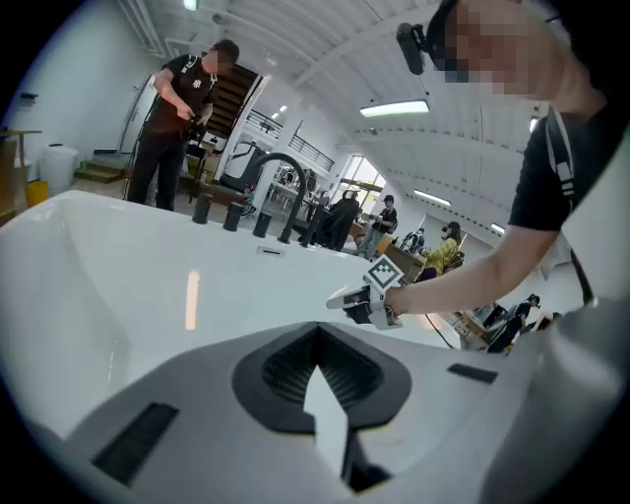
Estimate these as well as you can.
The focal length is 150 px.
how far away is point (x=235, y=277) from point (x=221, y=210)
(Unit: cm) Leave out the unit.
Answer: 231.2
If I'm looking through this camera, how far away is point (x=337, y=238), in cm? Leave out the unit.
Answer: 169.5
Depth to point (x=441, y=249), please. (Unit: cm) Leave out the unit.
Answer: 157.4
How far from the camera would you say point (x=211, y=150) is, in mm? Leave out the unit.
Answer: 2353
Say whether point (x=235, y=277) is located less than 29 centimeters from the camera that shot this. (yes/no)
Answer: No
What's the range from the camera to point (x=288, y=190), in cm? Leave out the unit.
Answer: 283.9
